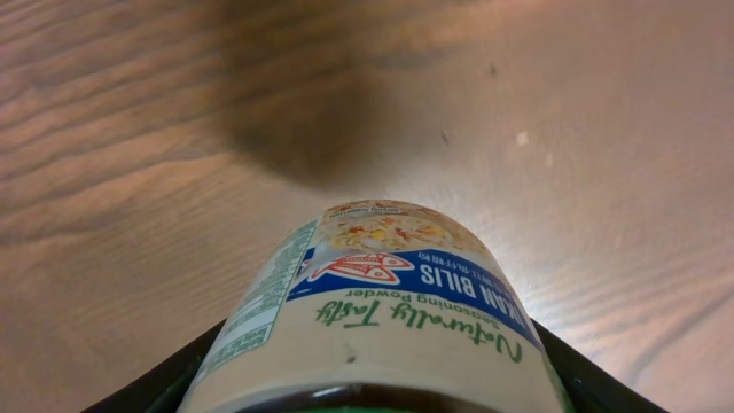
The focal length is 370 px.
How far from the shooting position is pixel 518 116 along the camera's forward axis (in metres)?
0.180

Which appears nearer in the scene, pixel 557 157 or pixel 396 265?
pixel 396 265

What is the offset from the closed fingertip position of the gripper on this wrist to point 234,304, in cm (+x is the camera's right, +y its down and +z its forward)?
(-7.0, 1.7, 9.9)

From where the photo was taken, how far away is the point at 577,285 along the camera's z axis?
0.198 m

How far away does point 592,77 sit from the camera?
17.7 cm

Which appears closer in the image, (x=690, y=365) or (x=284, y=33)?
(x=284, y=33)

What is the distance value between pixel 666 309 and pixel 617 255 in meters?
0.045

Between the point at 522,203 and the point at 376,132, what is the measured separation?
8.2 centimetres

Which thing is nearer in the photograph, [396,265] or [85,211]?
[396,265]

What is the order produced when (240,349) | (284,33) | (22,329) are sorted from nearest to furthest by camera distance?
(240,349)
(284,33)
(22,329)

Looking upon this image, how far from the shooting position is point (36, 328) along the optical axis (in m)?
0.194

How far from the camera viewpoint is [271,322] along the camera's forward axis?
62mm

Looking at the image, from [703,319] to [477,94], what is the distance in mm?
179

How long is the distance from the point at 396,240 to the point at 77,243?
0.613 ft

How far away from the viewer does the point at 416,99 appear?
0.177 meters

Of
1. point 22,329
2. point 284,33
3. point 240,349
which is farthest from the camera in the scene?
point 22,329

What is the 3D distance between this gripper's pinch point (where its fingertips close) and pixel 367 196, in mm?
98

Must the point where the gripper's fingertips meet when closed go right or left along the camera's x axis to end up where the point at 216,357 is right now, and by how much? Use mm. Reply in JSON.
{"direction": "left", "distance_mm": 26}

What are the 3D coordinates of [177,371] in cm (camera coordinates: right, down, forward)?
(-3.6, 3.0, 6.8)

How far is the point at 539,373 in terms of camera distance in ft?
0.200

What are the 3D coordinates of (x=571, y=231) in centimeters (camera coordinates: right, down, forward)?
(10.5, 1.3, 19.2)

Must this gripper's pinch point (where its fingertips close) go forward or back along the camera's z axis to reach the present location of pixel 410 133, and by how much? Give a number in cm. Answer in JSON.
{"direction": "forward", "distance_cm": 8.5}

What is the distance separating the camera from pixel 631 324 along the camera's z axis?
204 millimetres

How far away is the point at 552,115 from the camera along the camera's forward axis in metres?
0.180

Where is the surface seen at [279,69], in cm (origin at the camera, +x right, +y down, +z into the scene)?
(-4.2, -6.4, 17.3)

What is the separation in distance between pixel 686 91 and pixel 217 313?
261 millimetres
